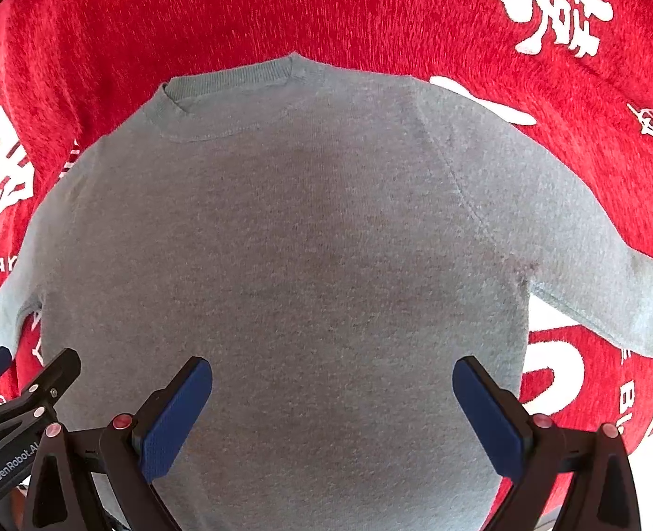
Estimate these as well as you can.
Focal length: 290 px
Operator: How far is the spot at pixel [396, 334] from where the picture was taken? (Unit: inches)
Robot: 5.8
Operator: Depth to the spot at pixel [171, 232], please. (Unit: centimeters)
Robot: 16.9
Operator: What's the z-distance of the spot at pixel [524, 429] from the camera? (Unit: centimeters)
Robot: 5.5
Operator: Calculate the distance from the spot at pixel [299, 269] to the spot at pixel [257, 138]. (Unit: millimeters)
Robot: 100
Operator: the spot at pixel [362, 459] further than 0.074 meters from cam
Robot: yes
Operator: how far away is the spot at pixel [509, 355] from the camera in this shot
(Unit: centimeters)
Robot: 13.8
